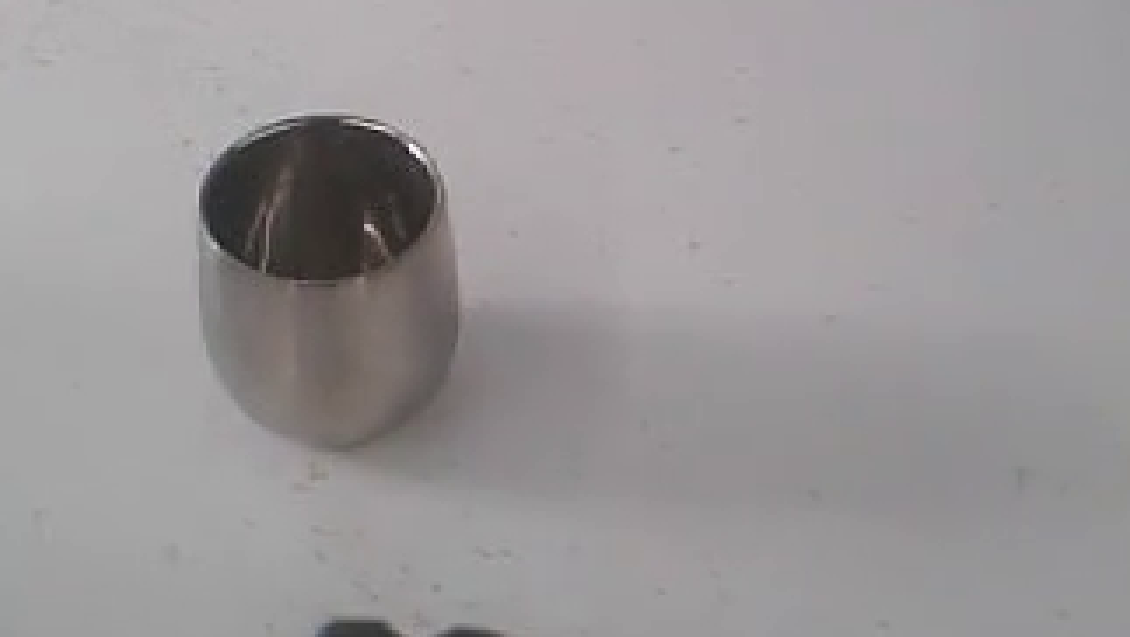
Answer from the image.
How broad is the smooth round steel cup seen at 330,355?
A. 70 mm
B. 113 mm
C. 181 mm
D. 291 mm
A.
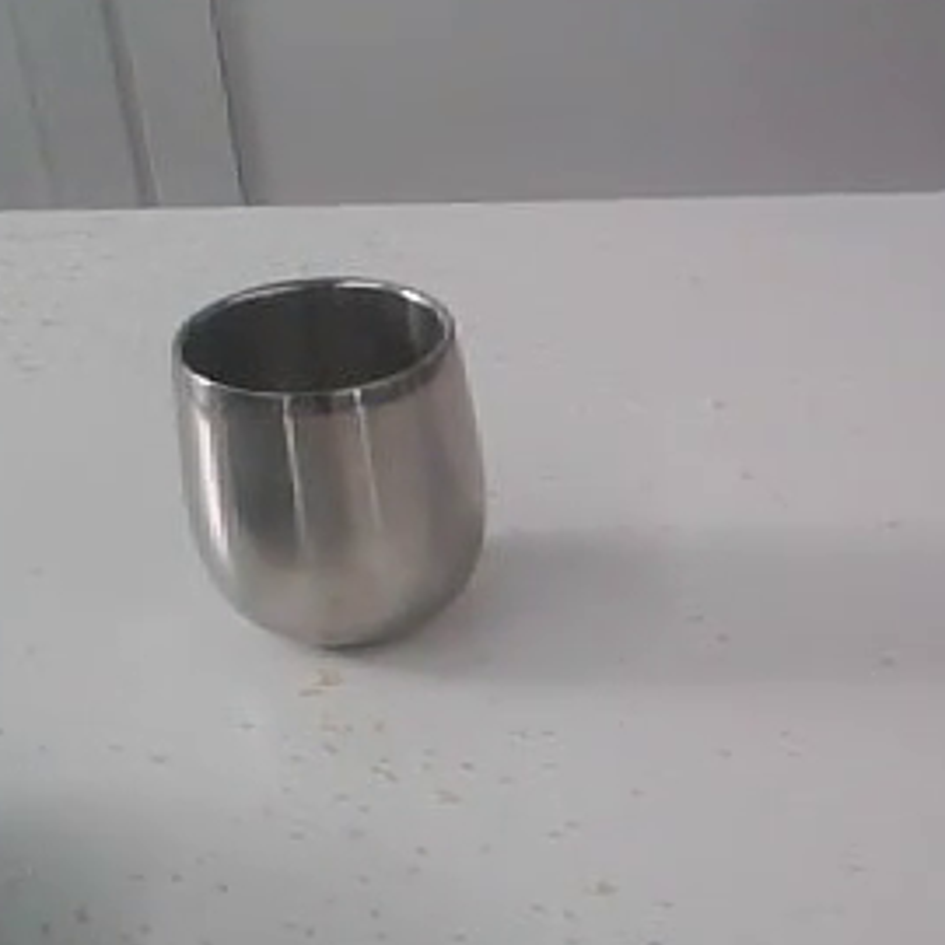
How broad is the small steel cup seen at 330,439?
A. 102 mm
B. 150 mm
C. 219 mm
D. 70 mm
D.
